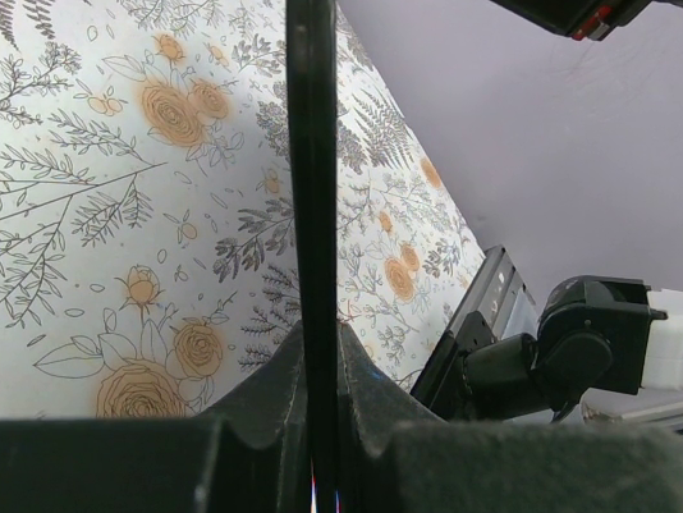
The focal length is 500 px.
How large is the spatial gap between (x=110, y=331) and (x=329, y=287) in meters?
0.16

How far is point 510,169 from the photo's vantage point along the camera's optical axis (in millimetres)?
636

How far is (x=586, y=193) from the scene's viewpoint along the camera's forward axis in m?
0.61

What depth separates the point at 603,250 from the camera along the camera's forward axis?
62.7cm

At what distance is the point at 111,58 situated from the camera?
27.2 cm

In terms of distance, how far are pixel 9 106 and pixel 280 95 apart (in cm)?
21.9

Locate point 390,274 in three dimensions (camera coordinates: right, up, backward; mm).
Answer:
(40, -15, -413)

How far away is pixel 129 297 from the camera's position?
21.8cm

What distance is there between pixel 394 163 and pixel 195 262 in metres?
0.31

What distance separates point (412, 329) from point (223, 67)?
24.2 centimetres

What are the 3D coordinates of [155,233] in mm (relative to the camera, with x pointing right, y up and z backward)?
(-91, 11, -244)

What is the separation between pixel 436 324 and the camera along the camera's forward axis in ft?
1.45

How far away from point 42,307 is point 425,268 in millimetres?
344

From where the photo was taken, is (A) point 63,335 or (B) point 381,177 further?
(B) point 381,177

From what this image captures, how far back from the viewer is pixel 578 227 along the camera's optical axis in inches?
24.79

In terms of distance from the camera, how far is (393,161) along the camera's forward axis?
0.52 meters

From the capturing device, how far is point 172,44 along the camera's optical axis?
0.32 m

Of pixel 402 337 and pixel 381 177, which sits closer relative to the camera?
pixel 402 337

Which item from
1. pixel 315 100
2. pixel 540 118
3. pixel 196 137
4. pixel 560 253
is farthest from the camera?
pixel 560 253

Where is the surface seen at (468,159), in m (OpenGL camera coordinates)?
(0.163, 0.124, -0.651)

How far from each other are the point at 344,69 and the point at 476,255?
0.26m

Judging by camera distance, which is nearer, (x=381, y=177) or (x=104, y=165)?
(x=104, y=165)

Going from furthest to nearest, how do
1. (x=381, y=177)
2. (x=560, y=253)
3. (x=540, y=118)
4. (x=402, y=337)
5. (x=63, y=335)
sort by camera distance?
1. (x=560, y=253)
2. (x=540, y=118)
3. (x=381, y=177)
4. (x=402, y=337)
5. (x=63, y=335)
